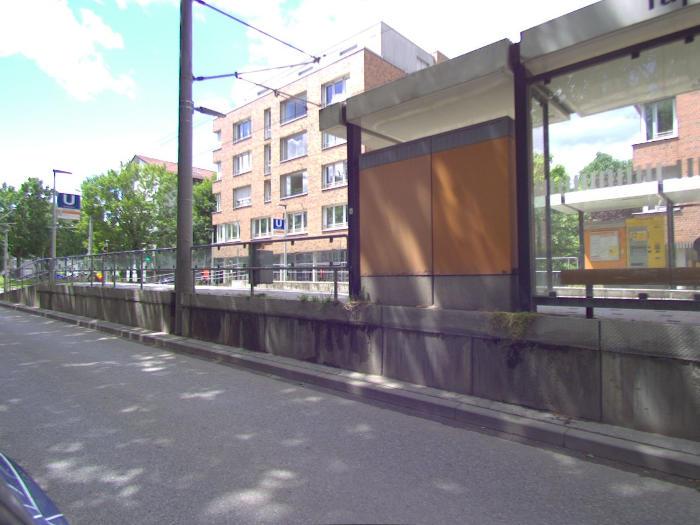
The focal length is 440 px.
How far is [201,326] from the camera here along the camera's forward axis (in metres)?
8.24

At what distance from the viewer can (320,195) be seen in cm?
3005

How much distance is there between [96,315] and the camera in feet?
40.3

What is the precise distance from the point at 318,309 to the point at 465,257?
7.39 ft

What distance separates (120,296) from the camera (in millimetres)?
11024

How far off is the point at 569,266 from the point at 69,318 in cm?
1313

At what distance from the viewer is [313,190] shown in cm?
3058

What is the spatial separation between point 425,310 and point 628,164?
7.66 feet

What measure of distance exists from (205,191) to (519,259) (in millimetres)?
42423

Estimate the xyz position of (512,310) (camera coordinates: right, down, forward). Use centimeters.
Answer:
(157, 45, 415)

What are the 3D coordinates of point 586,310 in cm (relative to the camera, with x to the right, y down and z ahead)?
(232, 46, 419)

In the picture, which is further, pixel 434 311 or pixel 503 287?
pixel 434 311

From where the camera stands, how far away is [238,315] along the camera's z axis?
7.37m

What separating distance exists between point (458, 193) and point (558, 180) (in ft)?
3.31

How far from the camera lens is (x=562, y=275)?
13.1 feet

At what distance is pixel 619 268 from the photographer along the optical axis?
3693 millimetres

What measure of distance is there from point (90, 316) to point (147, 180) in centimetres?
4212

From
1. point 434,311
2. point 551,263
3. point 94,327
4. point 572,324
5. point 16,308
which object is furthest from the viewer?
point 16,308

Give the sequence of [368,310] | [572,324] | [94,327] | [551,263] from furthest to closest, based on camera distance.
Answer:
[94,327]
[368,310]
[551,263]
[572,324]

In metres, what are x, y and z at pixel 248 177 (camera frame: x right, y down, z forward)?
(-8.29, -6.75, 36.11)

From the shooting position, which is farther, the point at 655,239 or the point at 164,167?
the point at 164,167

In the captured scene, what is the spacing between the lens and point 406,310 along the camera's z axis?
16.3 ft

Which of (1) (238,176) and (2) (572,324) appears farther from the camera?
(1) (238,176)
